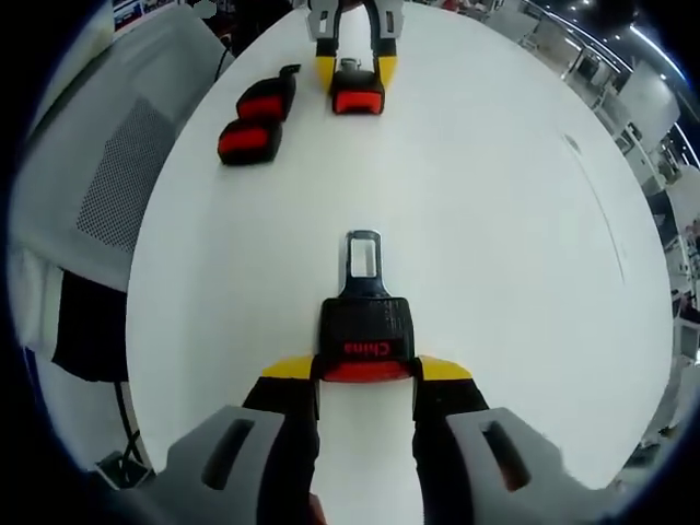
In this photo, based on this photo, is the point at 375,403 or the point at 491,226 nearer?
the point at 375,403

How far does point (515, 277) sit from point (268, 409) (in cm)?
18.4

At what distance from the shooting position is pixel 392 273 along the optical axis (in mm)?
149

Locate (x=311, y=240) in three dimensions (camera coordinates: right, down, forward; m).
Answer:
(-0.031, -0.015, 0.154)

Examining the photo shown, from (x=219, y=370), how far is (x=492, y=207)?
0.246 meters

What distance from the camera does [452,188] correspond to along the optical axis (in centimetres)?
17.7

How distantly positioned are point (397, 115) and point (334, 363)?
0.775 ft

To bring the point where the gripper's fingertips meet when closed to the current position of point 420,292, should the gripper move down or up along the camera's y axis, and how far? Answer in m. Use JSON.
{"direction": "up", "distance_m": 0.042}

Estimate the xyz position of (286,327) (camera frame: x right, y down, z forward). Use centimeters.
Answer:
(-4.4, 4.0, 13.4)

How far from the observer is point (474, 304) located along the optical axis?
145 mm

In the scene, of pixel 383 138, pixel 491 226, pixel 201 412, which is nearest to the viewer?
pixel 201 412

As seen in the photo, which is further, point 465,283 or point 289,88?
point 289,88

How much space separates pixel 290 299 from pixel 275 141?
0.126 meters

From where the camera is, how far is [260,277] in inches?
5.66

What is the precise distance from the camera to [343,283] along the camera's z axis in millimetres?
146

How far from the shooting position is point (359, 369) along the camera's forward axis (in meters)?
0.111

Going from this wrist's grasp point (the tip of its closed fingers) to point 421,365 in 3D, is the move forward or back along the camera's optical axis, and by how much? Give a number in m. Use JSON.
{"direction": "back", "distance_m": 0.028}

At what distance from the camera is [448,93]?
0.794 ft

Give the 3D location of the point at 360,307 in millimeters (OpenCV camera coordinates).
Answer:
(2, 26, 131)

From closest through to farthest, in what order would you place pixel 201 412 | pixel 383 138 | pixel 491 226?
pixel 201 412, pixel 491 226, pixel 383 138

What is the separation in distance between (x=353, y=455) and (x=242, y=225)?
176 millimetres

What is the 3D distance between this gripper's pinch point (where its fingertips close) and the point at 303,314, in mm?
49

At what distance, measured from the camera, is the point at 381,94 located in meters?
0.179

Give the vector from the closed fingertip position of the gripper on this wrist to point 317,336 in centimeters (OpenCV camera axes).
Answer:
(-2.8, -1.7, 0.8)

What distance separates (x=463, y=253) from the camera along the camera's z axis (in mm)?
157

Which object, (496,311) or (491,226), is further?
(491,226)

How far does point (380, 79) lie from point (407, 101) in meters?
0.048
